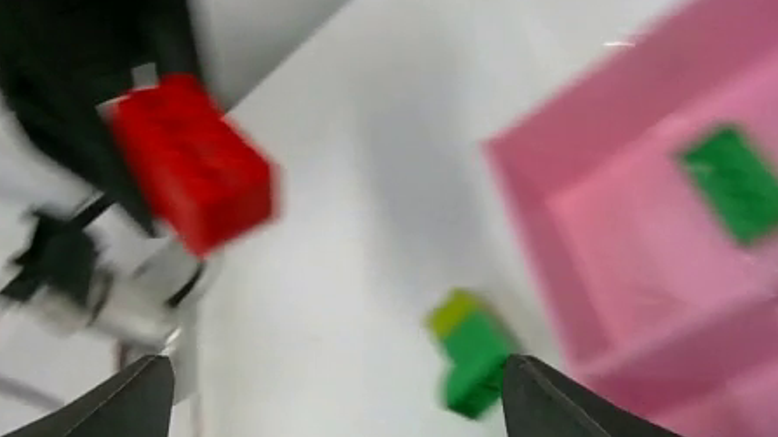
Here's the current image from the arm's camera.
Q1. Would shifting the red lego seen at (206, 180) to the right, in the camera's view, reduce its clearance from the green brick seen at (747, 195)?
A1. yes

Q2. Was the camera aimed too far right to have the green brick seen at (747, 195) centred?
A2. no

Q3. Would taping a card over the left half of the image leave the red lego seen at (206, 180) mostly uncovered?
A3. no

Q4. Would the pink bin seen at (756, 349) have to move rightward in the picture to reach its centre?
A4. no

